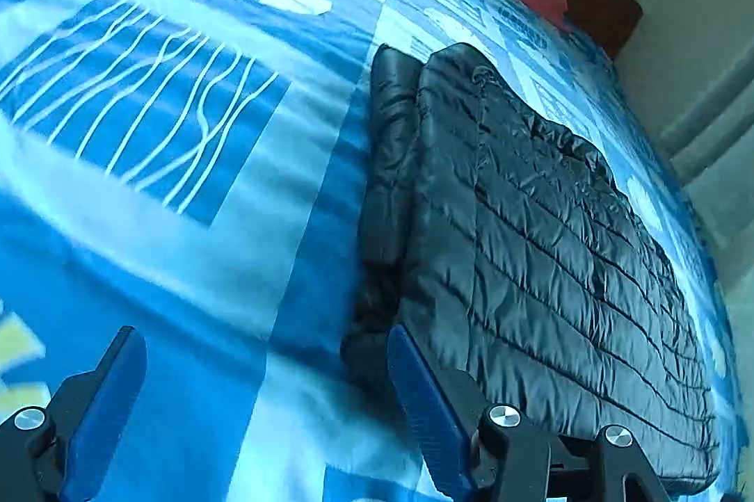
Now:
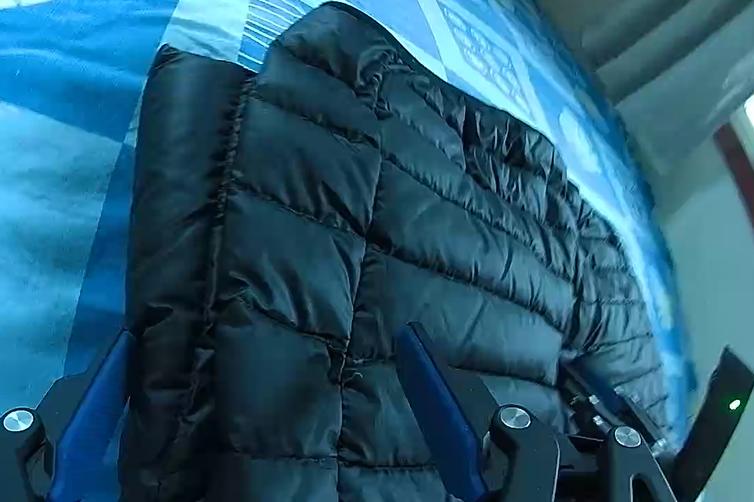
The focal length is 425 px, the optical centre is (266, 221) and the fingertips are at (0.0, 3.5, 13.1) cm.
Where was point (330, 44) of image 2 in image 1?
[460, 59]
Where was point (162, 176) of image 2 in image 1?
[391, 82]
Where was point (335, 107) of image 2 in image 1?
[463, 84]
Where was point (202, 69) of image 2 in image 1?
[401, 55]
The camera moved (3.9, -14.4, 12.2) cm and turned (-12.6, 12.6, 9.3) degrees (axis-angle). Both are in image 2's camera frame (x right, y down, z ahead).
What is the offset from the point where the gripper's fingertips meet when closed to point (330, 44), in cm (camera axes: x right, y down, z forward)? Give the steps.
In image 1: (460, 59)
Lens distortion: too large to triangulate
Depth by eye: about 16.6 cm
Right of the camera: about 2.7 cm
Down from the camera: about -7.4 cm
From the fingertips = (right, down, depth) - fingertips = (2.7, -7.4, 16.6) - (0.0, 3.5, 13.1) = (2.7, -10.9, 3.5) cm
Is that point where the fingertips would close? no
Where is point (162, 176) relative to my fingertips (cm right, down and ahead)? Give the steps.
In image 1: (391, 82)
Lens distortion: too large to triangulate
Depth by eye: about 12.4 cm
Right of the camera = (x - centre x) * depth / focal length = (162 - 266) * 12.4 / 425 = -3.0 cm
Down from the camera = (y - centre y) * depth / focal length = (176 - 221) * 12.4 / 425 = -1.3 cm
From the fingertips = (right, down, depth) - fingertips = (-3.0, -1.3, 12.4) - (0.0, 3.5, 13.1) = (-3.0, -4.8, -0.7) cm
Is that point where the fingertips would close? no
